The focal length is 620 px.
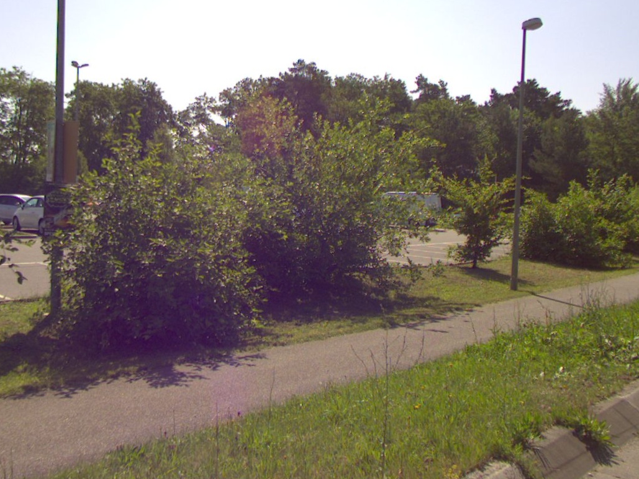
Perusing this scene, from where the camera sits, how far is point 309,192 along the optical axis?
1394 cm

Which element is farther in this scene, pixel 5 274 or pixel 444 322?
pixel 5 274

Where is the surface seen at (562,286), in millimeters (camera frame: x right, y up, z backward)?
(5655, -1061, -16158)

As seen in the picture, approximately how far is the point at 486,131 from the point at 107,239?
70.1m

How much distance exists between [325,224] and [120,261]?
657 centimetres

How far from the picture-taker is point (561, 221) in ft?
81.5

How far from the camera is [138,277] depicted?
733 centimetres

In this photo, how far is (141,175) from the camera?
8631mm

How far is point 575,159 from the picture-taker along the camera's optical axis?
67854 mm

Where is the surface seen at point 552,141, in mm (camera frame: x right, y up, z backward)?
(24189, 10089, -71062)

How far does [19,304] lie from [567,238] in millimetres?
20230

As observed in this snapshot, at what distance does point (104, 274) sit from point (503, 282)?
40.8ft

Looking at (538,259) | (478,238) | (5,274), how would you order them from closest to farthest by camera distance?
1. (5,274)
2. (478,238)
3. (538,259)

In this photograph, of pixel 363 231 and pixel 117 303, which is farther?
pixel 363 231

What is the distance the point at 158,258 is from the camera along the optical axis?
7.55 m

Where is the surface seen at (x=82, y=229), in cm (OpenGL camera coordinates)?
(-334, 12, -831)

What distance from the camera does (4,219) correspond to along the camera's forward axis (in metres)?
6.88

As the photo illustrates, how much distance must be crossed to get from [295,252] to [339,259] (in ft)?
5.20

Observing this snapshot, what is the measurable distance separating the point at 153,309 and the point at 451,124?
67.1m

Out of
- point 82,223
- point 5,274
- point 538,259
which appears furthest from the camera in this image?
point 538,259

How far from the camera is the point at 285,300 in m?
11.8

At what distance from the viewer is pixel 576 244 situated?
2433cm
